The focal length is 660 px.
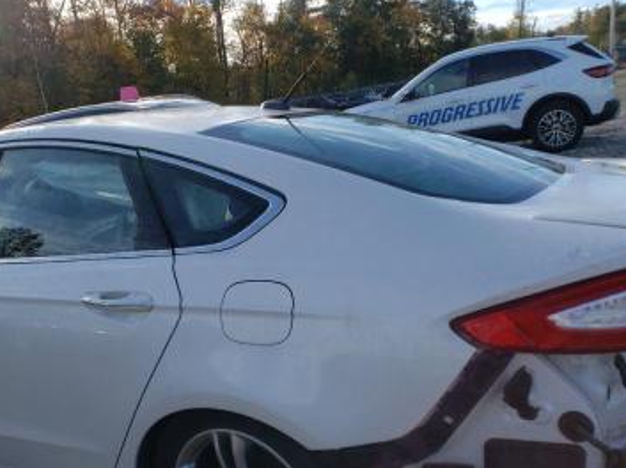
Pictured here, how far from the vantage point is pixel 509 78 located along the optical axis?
33.6 ft

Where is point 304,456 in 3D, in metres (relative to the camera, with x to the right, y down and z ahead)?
(-0.02, 0.58, 1.66)

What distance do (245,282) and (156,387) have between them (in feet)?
1.41

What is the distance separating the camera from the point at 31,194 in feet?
7.69

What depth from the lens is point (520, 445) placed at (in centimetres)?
151

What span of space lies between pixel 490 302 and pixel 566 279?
0.17 metres

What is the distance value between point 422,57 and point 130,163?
36165 mm

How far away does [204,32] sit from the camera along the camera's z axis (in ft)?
91.9

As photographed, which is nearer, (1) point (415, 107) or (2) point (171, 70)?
(1) point (415, 107)

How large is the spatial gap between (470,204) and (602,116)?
9161 millimetres

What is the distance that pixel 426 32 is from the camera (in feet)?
122

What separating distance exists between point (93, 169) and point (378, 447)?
1321 millimetres

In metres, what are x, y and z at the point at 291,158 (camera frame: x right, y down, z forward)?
(-0.07, -0.21, 1.94)

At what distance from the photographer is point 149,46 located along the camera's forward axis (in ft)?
91.4

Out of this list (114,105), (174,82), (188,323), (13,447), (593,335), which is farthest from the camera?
(174,82)

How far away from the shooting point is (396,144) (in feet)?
7.64

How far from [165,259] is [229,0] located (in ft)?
94.6

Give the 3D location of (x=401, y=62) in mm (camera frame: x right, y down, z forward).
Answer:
(4376, -8585, 35060)

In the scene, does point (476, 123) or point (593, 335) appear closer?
point (593, 335)

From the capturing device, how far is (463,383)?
1.48m

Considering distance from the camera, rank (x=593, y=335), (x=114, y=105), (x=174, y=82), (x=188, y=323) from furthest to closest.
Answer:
1. (x=174, y=82)
2. (x=114, y=105)
3. (x=188, y=323)
4. (x=593, y=335)

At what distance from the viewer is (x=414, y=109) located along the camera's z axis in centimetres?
1056
